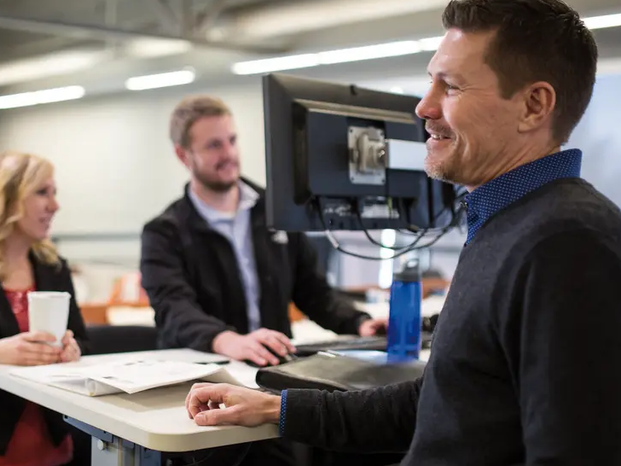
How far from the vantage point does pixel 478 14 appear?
3.51 feet

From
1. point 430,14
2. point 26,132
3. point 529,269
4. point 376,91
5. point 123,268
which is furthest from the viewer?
point 26,132

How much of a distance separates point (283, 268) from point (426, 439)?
140 cm

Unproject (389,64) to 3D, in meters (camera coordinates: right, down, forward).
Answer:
(0.67, -1.44, 7.50)

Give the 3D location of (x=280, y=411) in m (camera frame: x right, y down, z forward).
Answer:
(-0.05, 0.27, 1.32)

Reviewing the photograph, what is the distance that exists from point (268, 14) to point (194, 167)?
6.34 m

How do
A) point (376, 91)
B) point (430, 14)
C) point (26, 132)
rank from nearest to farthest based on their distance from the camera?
point (376, 91)
point (430, 14)
point (26, 132)

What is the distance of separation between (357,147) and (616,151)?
5.33 meters

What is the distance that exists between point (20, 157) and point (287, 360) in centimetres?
93

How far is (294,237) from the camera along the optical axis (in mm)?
2512

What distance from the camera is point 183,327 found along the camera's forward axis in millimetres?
2067

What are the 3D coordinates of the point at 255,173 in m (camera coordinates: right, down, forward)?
(-0.53, -0.57, 8.41)

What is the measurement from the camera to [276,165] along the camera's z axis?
1784 mm

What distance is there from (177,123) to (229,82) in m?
6.46

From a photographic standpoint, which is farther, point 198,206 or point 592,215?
point 198,206

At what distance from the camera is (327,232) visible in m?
1.87

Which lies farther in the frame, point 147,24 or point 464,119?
point 147,24

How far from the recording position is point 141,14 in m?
9.26

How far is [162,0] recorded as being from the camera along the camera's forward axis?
7.53 m

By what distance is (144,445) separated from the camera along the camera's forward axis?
123cm

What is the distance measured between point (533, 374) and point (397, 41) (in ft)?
15.5

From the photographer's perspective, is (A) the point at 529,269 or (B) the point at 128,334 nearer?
(A) the point at 529,269

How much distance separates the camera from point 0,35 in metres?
11.2
